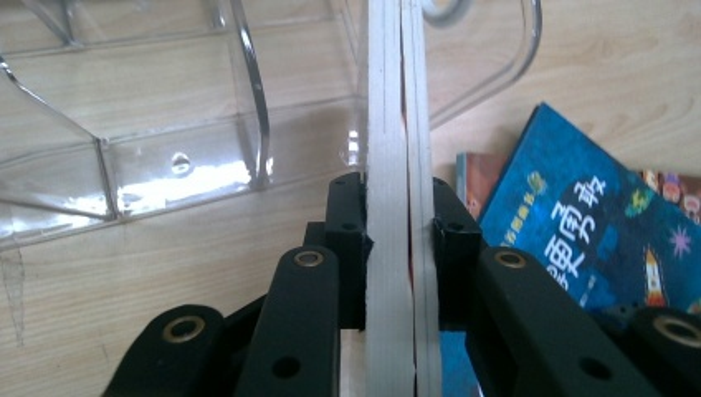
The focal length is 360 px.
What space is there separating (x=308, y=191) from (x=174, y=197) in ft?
0.26

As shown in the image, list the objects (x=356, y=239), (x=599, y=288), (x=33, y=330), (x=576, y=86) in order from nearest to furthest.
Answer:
(x=356, y=239) < (x=33, y=330) < (x=599, y=288) < (x=576, y=86)

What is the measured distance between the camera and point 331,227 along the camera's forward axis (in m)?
0.08

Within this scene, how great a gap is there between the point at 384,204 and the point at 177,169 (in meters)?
0.16

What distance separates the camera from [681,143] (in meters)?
0.31

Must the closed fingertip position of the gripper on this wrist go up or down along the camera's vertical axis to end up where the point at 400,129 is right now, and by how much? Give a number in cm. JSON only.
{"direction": "up", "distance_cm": 2.5}

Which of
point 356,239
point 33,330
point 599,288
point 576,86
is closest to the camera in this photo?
point 356,239

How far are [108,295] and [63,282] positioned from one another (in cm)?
2.3

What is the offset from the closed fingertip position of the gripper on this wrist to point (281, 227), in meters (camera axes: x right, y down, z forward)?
(-0.052, 0.012, 0.107)

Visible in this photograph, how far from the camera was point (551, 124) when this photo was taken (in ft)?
0.79

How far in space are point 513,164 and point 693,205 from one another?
0.17 metres

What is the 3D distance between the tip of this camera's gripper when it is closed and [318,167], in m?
0.12

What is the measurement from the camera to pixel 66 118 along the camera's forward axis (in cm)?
19.7

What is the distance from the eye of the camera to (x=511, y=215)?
0.23 metres

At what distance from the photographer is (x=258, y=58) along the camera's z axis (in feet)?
0.74

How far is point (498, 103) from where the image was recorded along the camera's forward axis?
267 millimetres

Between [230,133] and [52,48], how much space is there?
0.10 meters

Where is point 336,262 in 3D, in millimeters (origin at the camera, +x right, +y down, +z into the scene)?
(-3, 13, 73)

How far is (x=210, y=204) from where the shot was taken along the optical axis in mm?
210

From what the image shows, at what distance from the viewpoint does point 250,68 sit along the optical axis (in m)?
0.22

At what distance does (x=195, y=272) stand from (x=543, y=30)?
12.23 inches

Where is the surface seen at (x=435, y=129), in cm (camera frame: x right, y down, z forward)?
(6.1, -4.8, 25.2)

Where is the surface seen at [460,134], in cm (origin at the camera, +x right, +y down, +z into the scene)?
(8.0, -4.5, 25.6)

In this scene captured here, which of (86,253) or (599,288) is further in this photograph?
(599,288)

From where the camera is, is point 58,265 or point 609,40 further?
point 609,40

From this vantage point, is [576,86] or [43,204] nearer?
[43,204]

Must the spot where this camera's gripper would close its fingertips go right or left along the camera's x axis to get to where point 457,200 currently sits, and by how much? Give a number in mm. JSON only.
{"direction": "right", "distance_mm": 18}
